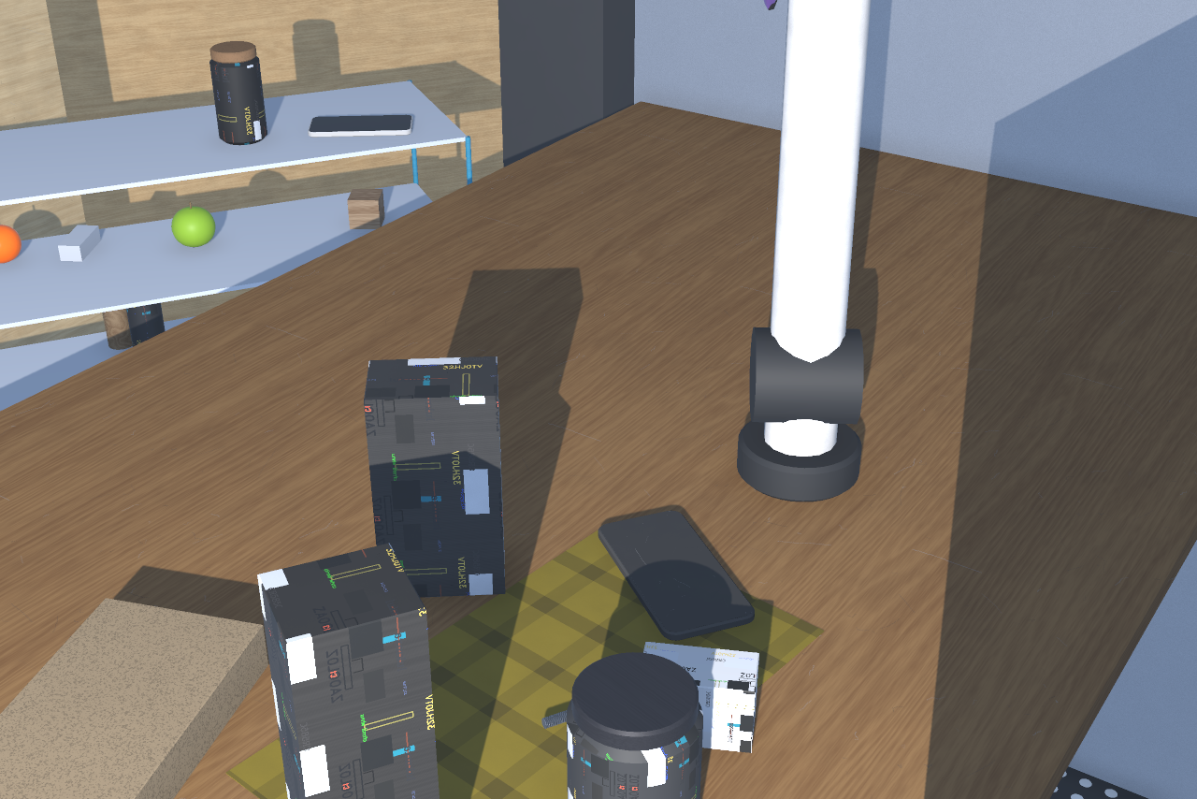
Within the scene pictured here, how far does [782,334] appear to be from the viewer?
1261 millimetres

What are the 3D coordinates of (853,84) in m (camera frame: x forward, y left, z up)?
(1.171, -0.200, 0.247)

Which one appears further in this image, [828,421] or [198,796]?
[828,421]

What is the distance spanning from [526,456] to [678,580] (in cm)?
24.2

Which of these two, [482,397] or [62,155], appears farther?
[62,155]

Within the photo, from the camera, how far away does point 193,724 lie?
1.003 m

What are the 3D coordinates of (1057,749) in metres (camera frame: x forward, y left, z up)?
(1.031, -0.317, -0.242)

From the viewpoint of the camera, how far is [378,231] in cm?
183.1

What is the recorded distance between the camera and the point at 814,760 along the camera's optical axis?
1.022 m

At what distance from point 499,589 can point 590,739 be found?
284 mm

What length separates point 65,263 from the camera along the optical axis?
2.253m

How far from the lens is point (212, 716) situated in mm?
1030

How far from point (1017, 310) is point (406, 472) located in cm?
80.9

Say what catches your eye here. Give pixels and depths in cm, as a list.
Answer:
- jar (634, 730): 89.8 cm
- box (438, 471): 112.4 cm

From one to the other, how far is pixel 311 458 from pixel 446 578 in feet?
0.836

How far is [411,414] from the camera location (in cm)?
109.9

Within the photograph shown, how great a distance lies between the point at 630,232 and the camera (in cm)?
182.8

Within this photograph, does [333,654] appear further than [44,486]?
No
